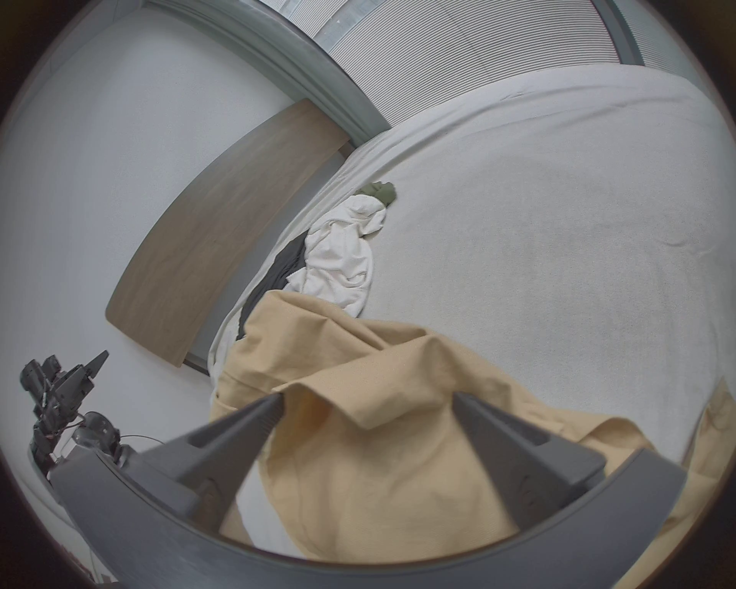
Question: From where this photo was taken, how far away is the surface at 330,347?
1: 46cm
2: 16cm
3: 27cm
Answer: 2: 16cm

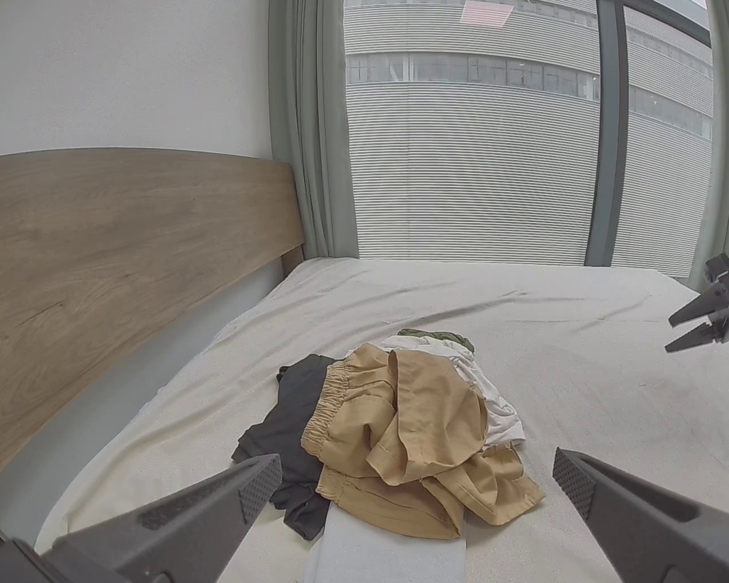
Question: From where this photo was taken, how far away is the surface at 188,110?
1: 48cm
2: 73cm
Answer: 2: 73cm

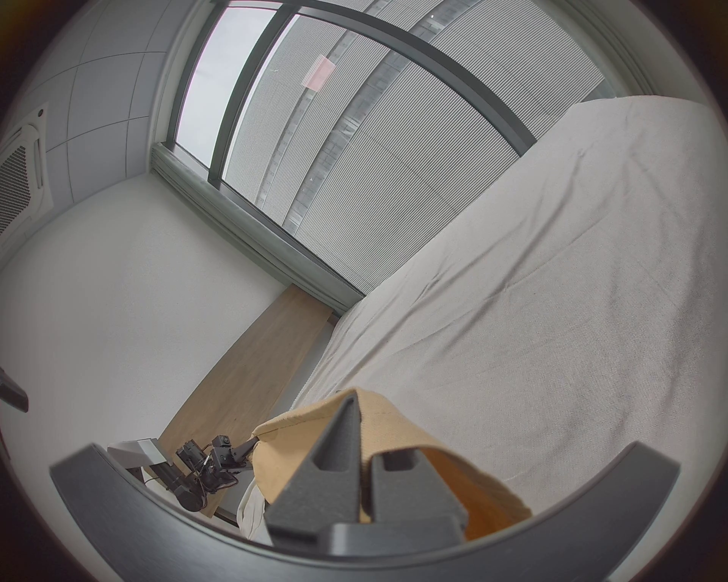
Question: From where this photo was taken, how far away is the surface at 195,400?
1: 133cm
2: 71cm
Answer: 2: 71cm

